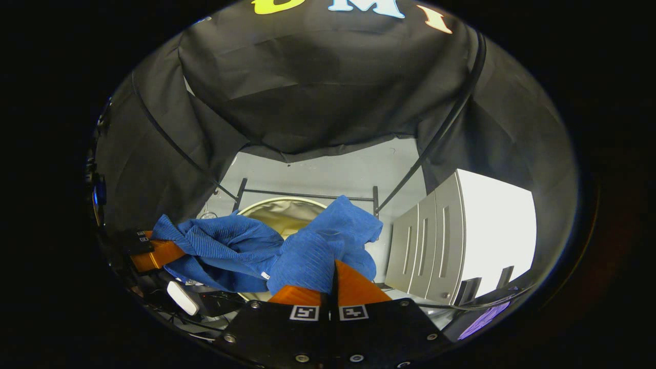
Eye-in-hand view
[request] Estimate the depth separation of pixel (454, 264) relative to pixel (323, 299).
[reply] approximately 15.8 centimeters
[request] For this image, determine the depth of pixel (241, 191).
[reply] approximately 90.4 centimeters
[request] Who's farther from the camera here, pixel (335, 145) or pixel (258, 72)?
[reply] pixel (335, 145)
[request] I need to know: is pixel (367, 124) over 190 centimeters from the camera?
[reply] no
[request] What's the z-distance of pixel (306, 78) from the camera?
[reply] approximately 58.6 centimeters
